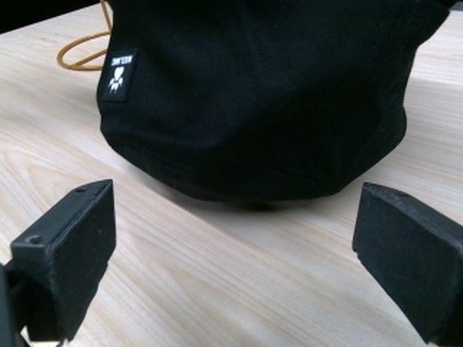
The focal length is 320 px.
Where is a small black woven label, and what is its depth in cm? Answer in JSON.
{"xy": [122, 67], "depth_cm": 17.9}
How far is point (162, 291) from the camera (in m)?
0.16
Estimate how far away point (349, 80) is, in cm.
12.0
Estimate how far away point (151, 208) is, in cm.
20.1
